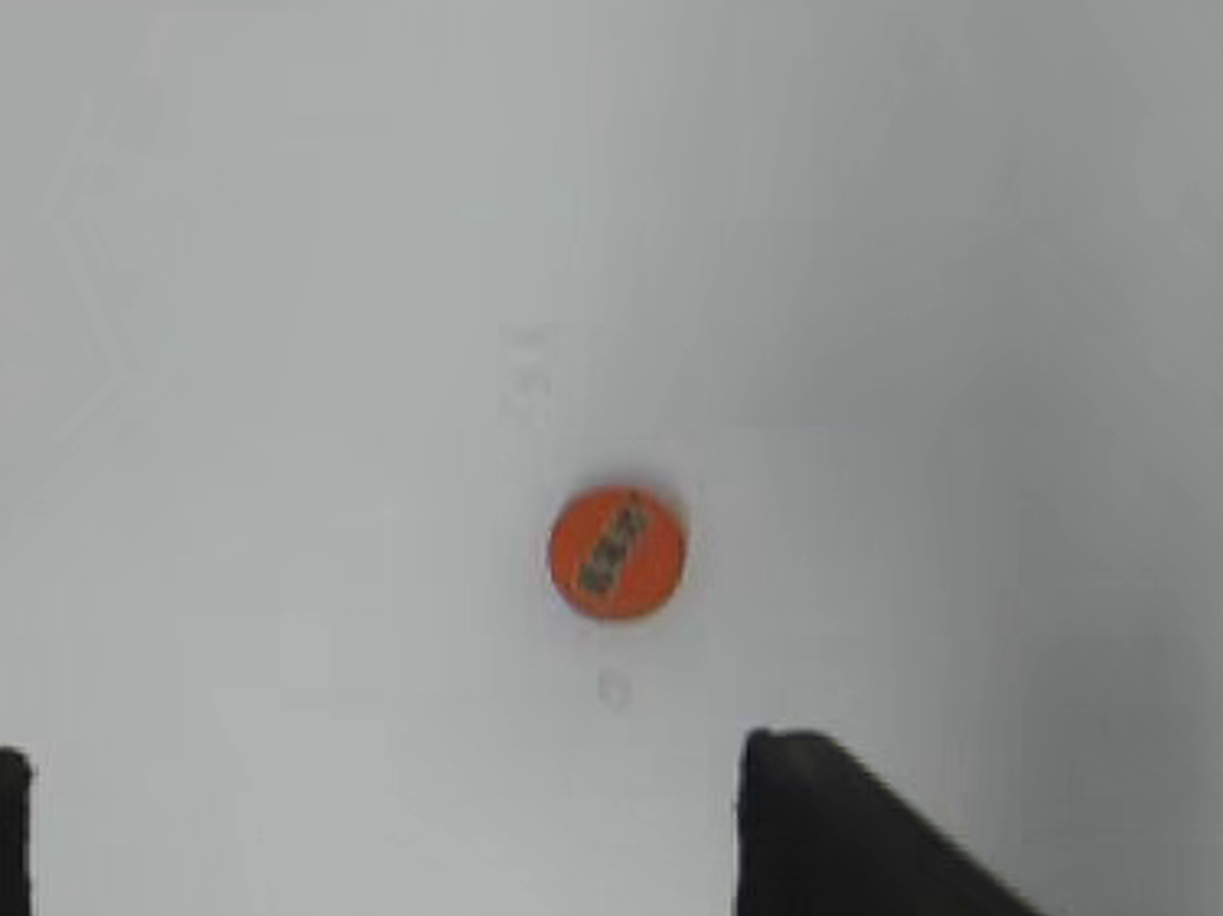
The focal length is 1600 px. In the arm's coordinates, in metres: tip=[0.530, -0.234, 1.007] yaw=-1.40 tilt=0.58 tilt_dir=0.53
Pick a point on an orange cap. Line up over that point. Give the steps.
Orange cap: at (614, 552)
Going straight down, the gripper lands at: (604, 758)
Error right in the picture ≈ 0.004 m
Error up in the picture ≈ 0.045 m
Picture right, in the arm's axes = (cos(yaw), sin(yaw)) = (cos(-1.40), sin(-1.40)) = (0.170, -0.985)
Picture up, in the arm's axes = (-sin(yaw), cos(yaw)) = (0.985, 0.170)
Move = error right × picture right + error up × picture up = 0.004 × (0.170, -0.985) + 0.045 × (0.985, 0.170) = (0.045, 0.004) m
New position = tip + move = (0.530, -0.234) + (0.045, 0.004) = (0.575, -0.230) m
Distance to move = √(0.045² + 0.004²) = 0.045 m
Lined up already (within 0.02 m)? 0.045 ≥ 0.02, so no
